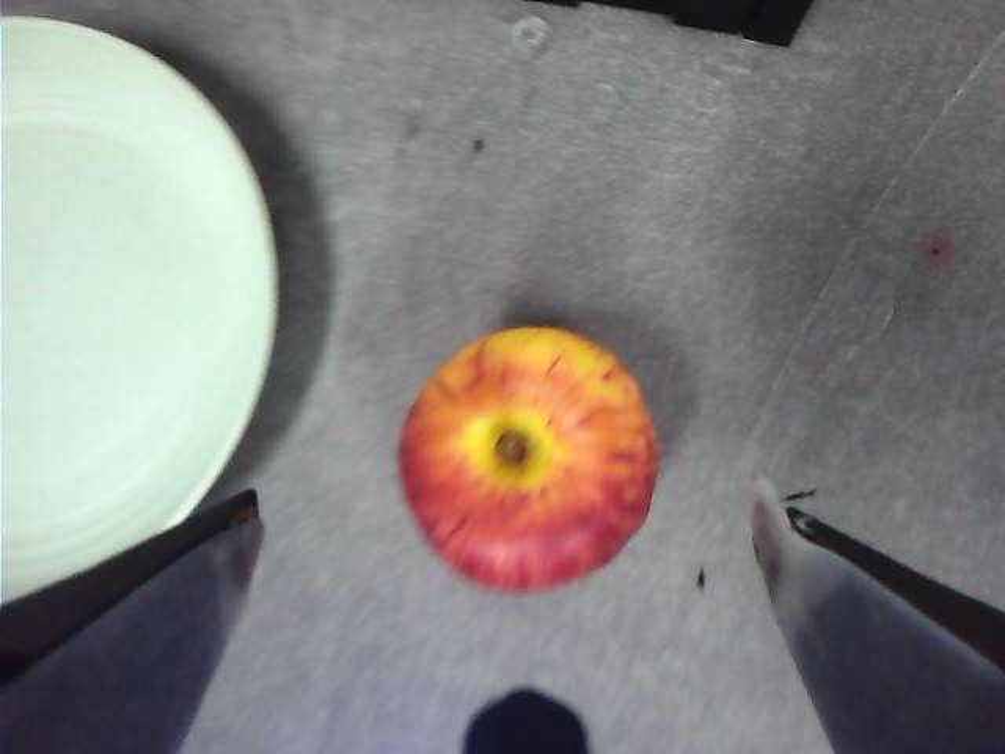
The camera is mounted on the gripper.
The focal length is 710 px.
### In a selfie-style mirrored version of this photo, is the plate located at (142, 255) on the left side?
no

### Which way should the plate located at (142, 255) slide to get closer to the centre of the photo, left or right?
right

